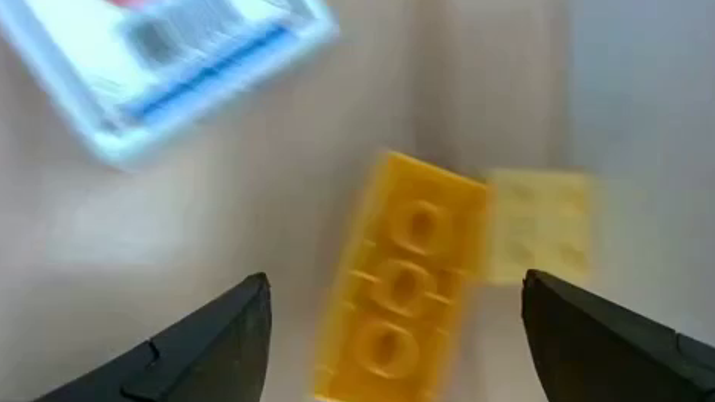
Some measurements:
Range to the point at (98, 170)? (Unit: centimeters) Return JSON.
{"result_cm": 13}
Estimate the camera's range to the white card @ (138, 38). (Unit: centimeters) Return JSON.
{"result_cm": 11}
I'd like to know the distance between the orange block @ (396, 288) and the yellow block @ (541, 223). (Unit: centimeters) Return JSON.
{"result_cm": 5}
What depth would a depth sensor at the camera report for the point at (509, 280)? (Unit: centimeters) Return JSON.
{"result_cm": 13}
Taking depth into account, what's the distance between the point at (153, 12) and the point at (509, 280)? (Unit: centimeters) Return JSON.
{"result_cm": 11}
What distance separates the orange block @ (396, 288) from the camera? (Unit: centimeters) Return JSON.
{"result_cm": 12}
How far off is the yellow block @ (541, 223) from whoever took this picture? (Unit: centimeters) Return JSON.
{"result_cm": 14}
